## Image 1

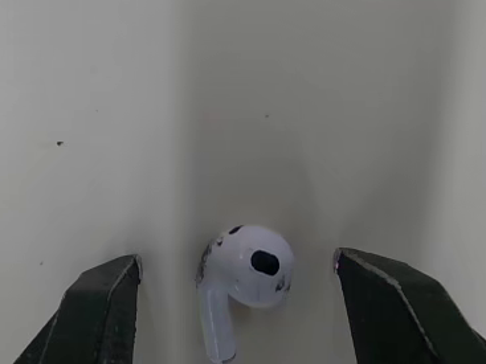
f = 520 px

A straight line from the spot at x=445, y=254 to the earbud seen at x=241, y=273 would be 4.4 cm long.
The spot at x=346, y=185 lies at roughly 10.3 cm from the camera.
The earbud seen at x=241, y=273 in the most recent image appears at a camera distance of 9.7 cm.
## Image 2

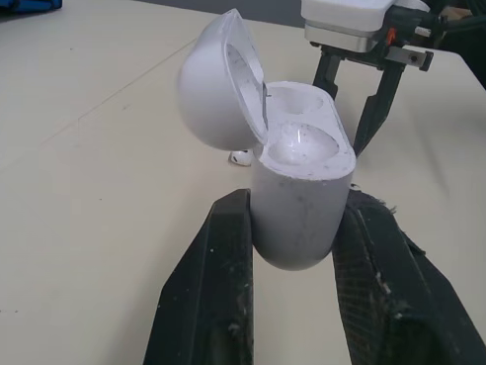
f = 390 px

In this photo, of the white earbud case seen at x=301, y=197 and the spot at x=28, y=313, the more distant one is the spot at x=28, y=313.
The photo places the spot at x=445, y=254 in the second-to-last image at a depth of 10.9 cm.
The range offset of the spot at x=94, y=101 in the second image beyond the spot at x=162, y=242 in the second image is 12.8 cm.
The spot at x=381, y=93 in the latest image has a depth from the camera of 25.1 cm.
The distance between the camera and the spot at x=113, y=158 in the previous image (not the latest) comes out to 9.7 cm.
